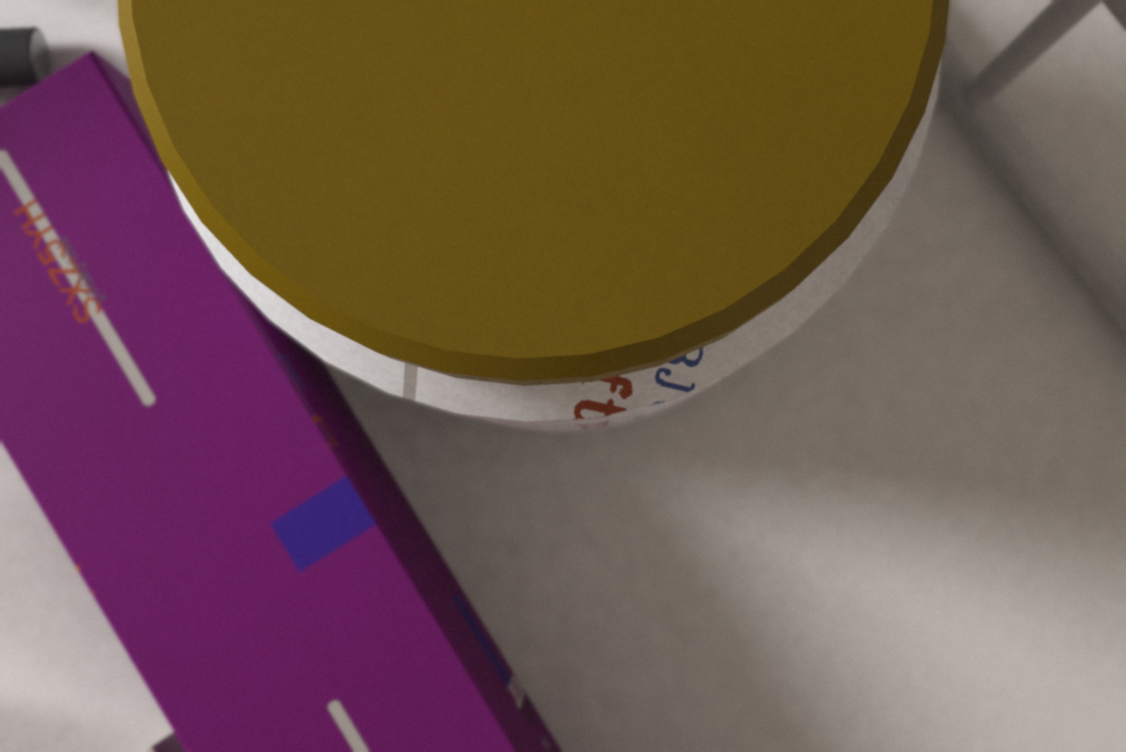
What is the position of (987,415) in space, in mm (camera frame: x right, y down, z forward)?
(76, 7, 258)

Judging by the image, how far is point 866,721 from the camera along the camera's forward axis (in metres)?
0.255

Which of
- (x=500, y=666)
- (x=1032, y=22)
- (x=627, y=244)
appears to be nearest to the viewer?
(x=627, y=244)

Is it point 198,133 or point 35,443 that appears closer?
point 198,133

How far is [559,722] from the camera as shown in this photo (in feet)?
0.842

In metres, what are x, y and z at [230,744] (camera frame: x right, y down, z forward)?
(-0.051, 0.056, 0.218)

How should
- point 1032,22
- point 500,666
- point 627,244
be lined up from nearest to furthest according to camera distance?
point 627,244 → point 1032,22 → point 500,666

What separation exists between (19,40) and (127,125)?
0.048 meters

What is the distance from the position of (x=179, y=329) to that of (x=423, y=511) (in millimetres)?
60

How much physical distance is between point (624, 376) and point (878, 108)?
0.124 ft

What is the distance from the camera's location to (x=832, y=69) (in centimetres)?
13.5

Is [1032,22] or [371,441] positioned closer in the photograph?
[1032,22]

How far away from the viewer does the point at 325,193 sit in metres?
0.135

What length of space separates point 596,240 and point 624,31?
20 millimetres

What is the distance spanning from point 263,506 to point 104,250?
4.7cm

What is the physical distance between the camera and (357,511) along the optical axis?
8.62 inches

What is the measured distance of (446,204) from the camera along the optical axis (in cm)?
13.5

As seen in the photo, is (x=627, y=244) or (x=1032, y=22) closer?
(x=627, y=244)

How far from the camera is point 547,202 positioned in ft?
0.442

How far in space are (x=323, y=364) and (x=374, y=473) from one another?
0.094ft

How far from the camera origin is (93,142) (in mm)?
223

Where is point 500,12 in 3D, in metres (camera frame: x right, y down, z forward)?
(-0.006, -0.034, 0.136)

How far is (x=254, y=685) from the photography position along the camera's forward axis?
0.218 meters
